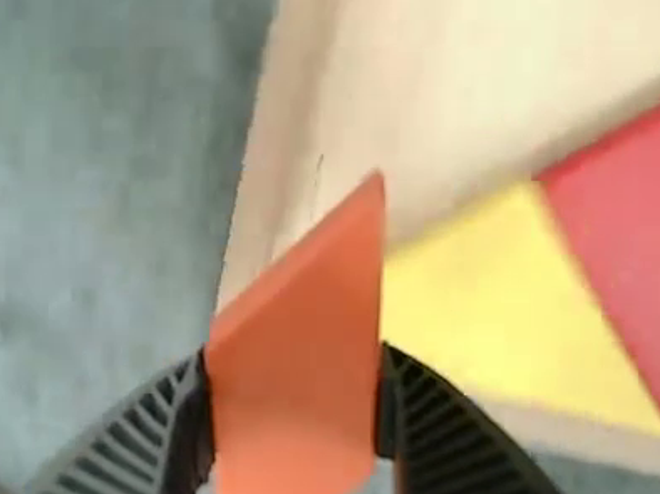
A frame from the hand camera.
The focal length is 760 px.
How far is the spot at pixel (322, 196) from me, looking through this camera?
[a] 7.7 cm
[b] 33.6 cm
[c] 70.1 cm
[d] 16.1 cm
d
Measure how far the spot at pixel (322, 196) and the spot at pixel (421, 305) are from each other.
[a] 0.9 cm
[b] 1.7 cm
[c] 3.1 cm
c
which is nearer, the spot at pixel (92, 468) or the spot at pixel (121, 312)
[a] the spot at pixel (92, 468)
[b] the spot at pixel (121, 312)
a
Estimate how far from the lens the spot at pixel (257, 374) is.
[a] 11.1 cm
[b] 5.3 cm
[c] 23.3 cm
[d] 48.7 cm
a
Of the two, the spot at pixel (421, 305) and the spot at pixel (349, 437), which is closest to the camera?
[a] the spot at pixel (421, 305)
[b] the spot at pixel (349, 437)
b
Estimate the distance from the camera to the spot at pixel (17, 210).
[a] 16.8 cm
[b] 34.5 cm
a
